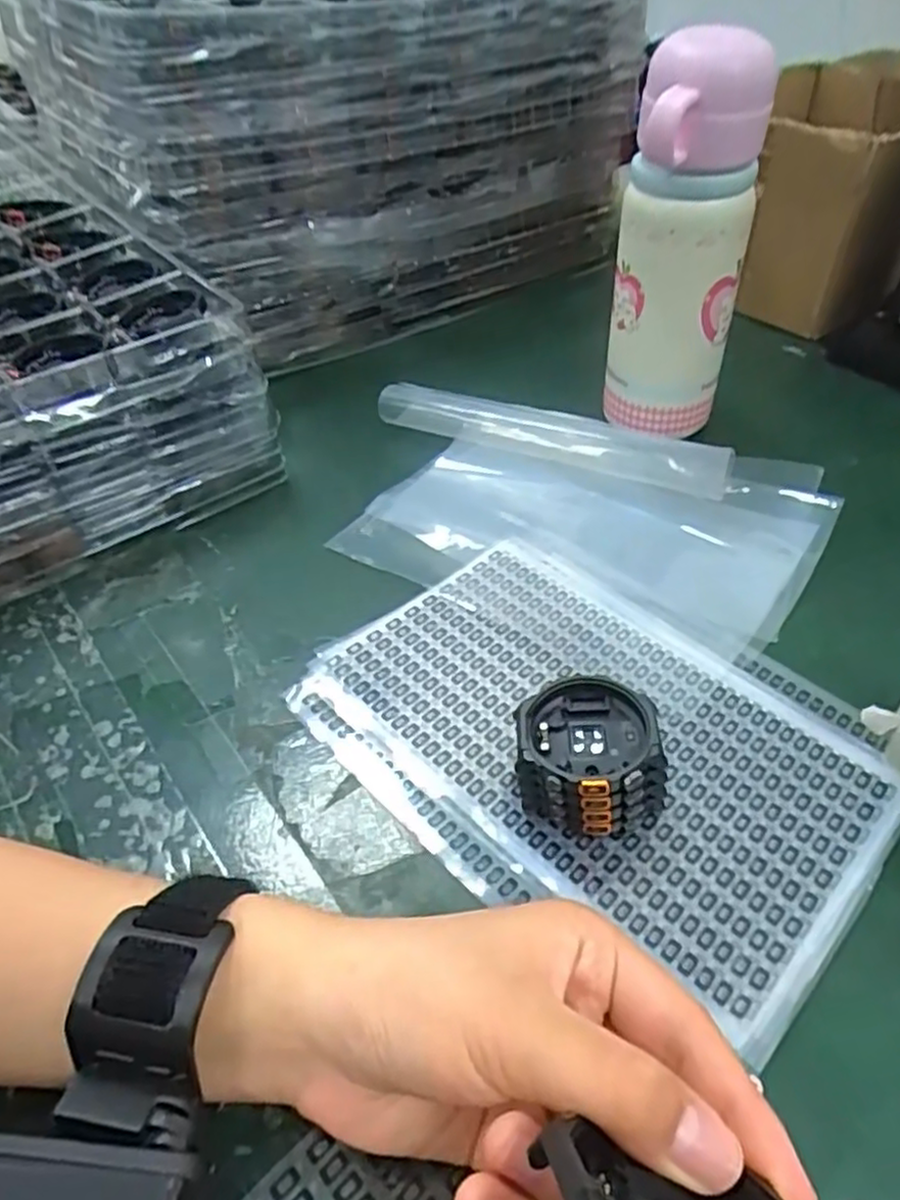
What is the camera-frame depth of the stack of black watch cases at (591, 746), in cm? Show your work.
Edges: (590, 676), (590, 838)
Real span parallel to the image plane ~ 6.3 cm
Span in pixels = 838 - 676 = 162 px
Focal length ~ 720 px
Distance from the camera = focal length * real span / span in pixels = 720 * 6.3 / 162 = 28.0 cm
